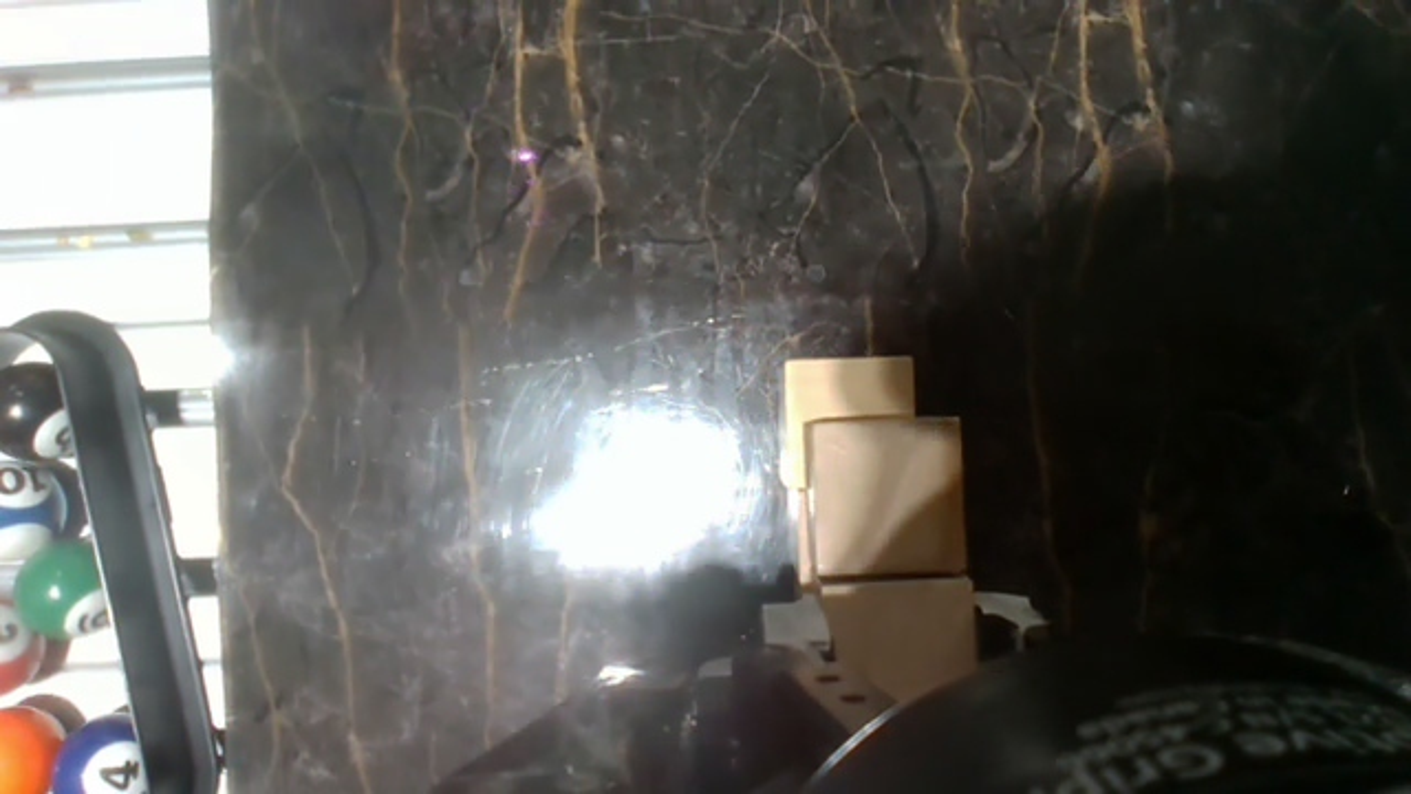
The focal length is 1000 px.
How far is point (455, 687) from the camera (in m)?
0.26
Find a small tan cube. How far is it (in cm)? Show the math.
Position in the image: (885, 462)
Edges: (881, 419), (888, 574)
Apparent span = √((888 − 881)² + (574 − 419)²) = 155 px
Real span ≈ 3.0 cm
Depth = focal length × real span ÷ apparent span = 1000 × 3.0 ÷ 155 = 19.4 cm
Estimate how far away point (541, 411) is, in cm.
25.9
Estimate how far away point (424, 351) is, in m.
0.26
